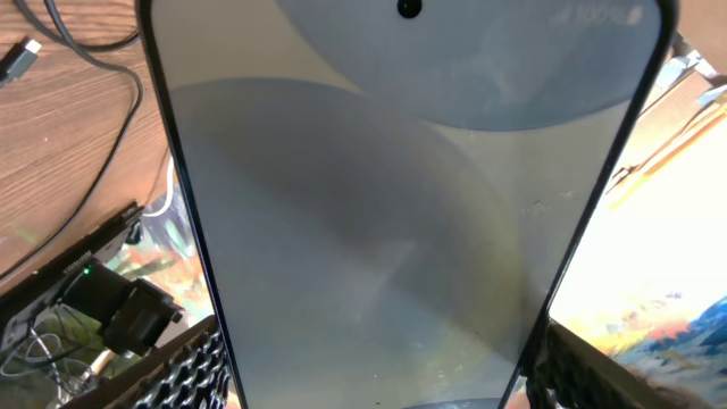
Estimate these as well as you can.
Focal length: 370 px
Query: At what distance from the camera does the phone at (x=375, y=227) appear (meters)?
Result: ~0.073 meters.
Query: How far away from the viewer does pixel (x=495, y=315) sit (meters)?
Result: ~0.084 meters.
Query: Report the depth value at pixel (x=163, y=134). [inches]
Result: ~21.2 inches.
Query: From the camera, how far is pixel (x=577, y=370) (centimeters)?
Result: ~7.1 centimeters.
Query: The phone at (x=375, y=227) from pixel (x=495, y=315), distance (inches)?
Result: ~1.4 inches.
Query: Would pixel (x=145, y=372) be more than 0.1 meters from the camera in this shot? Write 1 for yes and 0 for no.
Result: 0
